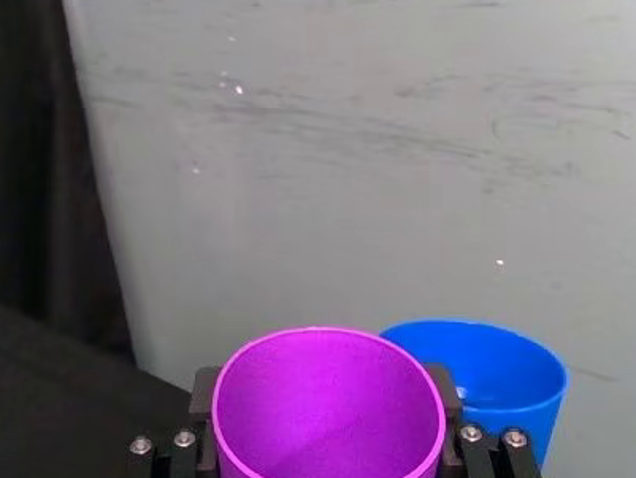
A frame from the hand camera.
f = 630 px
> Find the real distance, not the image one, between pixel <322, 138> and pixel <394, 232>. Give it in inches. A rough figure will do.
5 inches
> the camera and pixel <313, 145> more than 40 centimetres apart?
yes
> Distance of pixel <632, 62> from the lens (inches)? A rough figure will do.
19 inches
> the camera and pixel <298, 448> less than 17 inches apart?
yes
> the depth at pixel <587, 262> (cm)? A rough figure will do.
56 centimetres
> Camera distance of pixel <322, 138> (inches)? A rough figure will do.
27 inches
